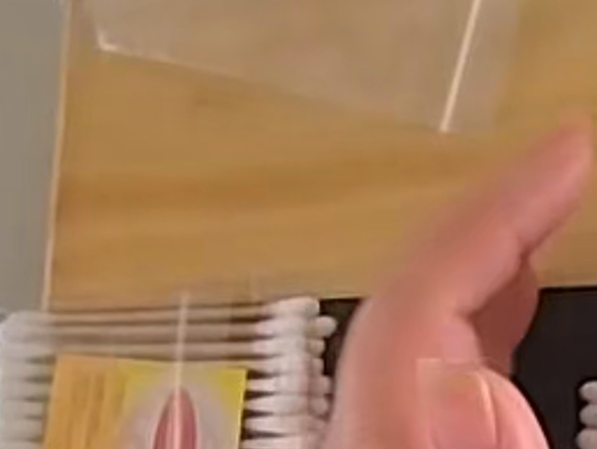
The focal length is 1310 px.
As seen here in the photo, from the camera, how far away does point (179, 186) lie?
30.5 centimetres

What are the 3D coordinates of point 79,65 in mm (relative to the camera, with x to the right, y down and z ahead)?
(-51, -38, 315)

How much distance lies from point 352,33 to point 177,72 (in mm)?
42

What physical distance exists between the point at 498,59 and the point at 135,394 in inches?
4.32

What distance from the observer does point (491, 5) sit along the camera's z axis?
0.965 feet

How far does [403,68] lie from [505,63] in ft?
0.08

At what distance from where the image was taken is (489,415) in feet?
0.61

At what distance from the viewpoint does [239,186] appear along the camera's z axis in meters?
0.30

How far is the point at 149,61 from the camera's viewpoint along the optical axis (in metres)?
0.31

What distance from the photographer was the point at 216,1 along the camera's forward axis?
309mm

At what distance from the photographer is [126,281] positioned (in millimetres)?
305

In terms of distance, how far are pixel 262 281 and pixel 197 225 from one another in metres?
0.02

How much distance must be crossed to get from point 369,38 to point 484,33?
2.7 centimetres

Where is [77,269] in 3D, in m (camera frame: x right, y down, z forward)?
(-0.051, 0.010, 0.309)

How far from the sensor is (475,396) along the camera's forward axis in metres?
0.19

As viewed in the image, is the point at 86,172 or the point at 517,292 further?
the point at 86,172

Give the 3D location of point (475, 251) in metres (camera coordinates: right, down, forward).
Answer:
(0.030, 0.005, 0.219)

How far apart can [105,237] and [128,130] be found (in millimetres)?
25

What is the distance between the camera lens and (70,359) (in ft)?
0.97
